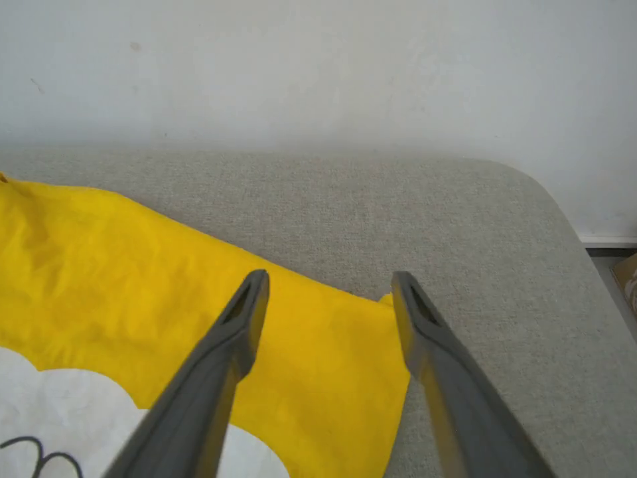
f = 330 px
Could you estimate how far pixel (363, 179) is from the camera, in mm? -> approx. 314 millimeters
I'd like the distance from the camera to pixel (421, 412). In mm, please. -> approx. 197 millimeters
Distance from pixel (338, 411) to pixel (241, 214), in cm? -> approx. 16.5 centimeters
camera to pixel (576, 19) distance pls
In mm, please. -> approx. 310 millimeters
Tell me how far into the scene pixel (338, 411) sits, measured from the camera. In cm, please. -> approx. 18.2 centimeters
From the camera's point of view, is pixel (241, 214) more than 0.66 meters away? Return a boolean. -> false
